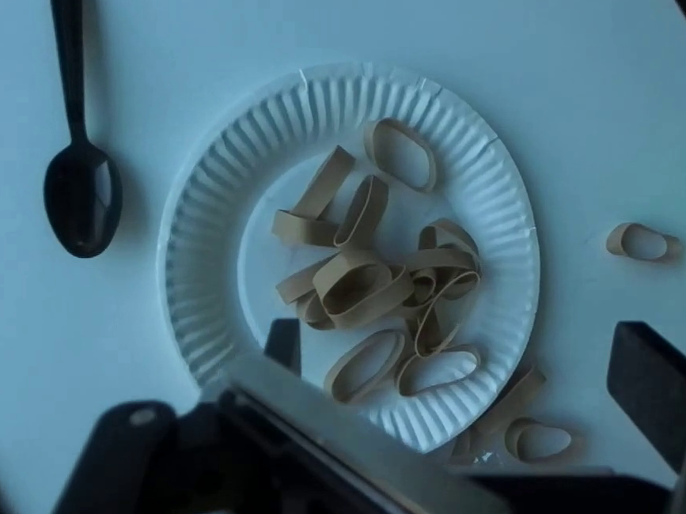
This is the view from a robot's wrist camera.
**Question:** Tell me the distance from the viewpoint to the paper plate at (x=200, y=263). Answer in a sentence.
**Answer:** That's 12.2 in.

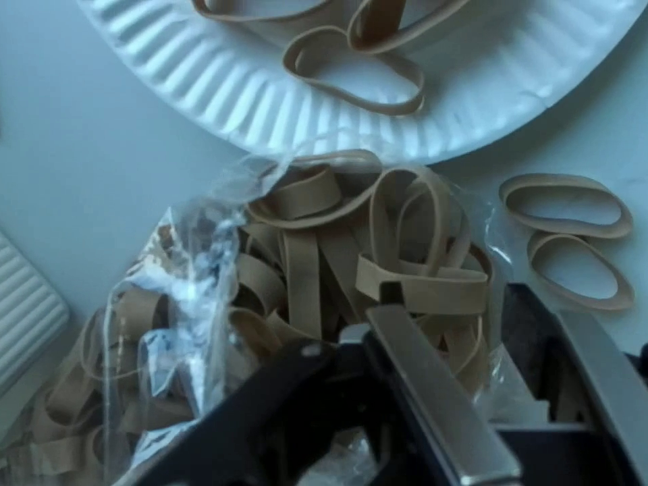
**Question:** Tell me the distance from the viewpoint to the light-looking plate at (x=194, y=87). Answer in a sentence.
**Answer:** That's 8.0 in.

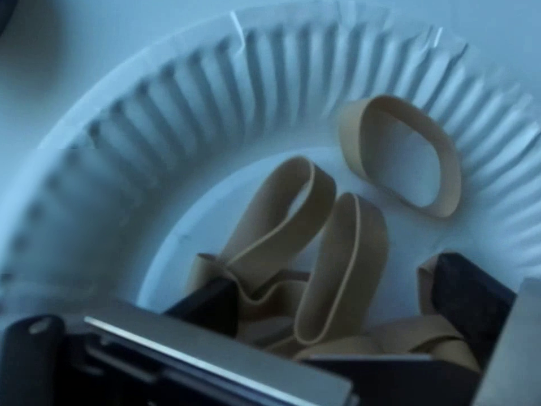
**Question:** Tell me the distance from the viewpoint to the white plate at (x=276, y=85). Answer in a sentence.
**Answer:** That's 5.1 in.

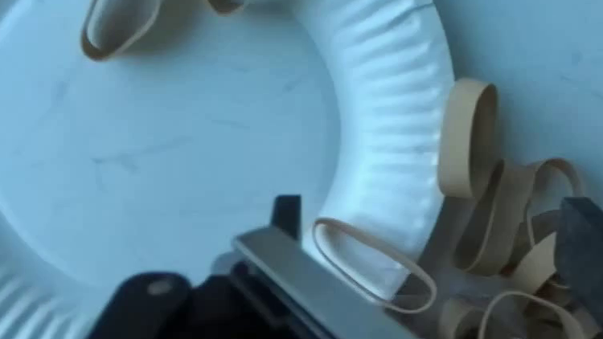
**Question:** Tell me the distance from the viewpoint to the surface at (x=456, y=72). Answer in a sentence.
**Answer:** That's 9.2 in.

